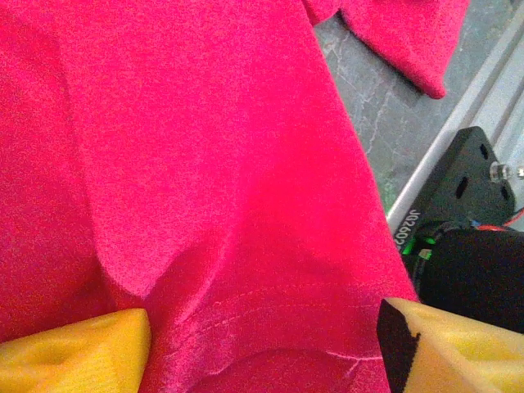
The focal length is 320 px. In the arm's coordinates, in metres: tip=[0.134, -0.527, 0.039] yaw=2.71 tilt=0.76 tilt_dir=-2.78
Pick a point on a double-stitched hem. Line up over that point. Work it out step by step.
Double-stitched hem: pixel (270, 315)
Spot straight below the gripper: (236, 304)
Error right in the picture ≈ 0.012 m
Error up in the picture ≈ -0.005 m
Picture right, in the arm's axes = (cos(yaw), sin(yaw)) = (cos(2.71), sin(2.71)) = (-0.908, 0.418)
Picture up, in the arm's axes = (-sin(yaw), cos(yaw)) = (-0.418, -0.908)
Move = error right * picture right + error up * picture up = 0.012 * (-0.908, 0.418) + (-0.005) * (-0.418, -0.908) = (-0.009, 0.010) m
New position = tip + move = (0.134, -0.527) + (-0.009, 0.010) = (0.125, -0.517) m
Length of the move = sqrt((-0.009)^2 + 0.010^2) = 0.013 m
Lined up to begin with (within 0.02 m)? 0.013 < 0.02, so yes
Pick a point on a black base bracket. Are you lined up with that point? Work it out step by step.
Black base bracket: pixel (471, 184)
Spot straight below the gripper: (236, 304)
Error right in the picture ≈ 0.150 m
Error up in the picture ≈ 0.046 m
Picture right, in the arm's axes = (cos(yaw), sin(yaw)) = (cos(2.71), sin(2.71)) = (-0.908, 0.418)
Picture up, in the arm's axes = (-sin(yaw), cos(yaw)) = (-0.418, -0.908)
Move = error right * picture right + error up * picture up = 0.150 * (-0.908, 0.418) + 0.046 * (-0.418, -0.908) = (-0.155, 0.021) m
New position = tip + move = (0.134, -0.527) + (-0.155, 0.021) = (-0.021, -0.506) m
Length of the move = sqrt((-0.155)^2 + 0.021^2) = 0.156 m
Lined up (within 0.02 m)? 0.156 >= 0.02, so no
